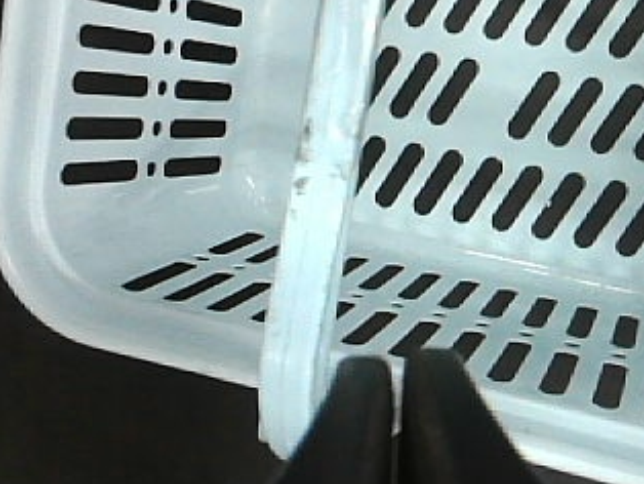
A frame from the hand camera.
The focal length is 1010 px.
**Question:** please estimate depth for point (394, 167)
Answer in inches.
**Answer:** 17.4 in

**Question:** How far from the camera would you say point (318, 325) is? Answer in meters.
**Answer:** 0.151 m

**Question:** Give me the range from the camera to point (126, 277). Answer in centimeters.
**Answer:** 36.2 cm

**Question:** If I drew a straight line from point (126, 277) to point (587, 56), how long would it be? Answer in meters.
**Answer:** 0.204 m

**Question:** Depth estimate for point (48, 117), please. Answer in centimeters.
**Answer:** 34.4 cm

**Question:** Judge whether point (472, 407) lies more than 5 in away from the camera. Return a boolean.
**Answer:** false

